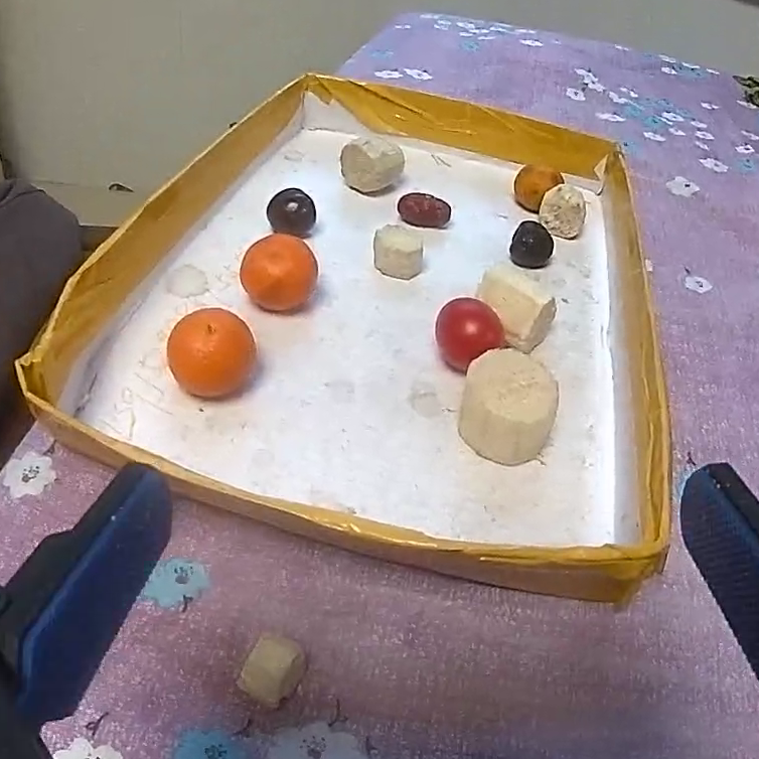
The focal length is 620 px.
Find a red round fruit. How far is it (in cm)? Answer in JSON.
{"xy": [464, 327], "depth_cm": 25.6}
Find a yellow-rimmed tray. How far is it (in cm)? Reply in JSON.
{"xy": [341, 446], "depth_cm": 22.7}
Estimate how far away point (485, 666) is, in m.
0.17
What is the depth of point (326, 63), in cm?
147.3
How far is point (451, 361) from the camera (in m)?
0.26
